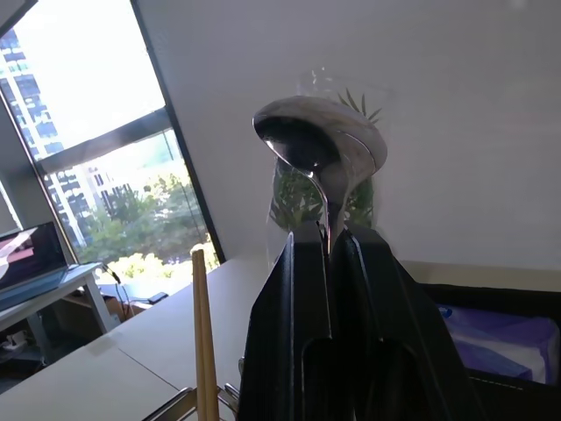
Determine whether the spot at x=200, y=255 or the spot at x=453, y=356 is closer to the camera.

spot at x=453, y=356

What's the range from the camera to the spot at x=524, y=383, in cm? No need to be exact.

25

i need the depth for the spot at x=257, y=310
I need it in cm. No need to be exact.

7

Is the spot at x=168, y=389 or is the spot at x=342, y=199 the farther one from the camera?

spot at x=168, y=389

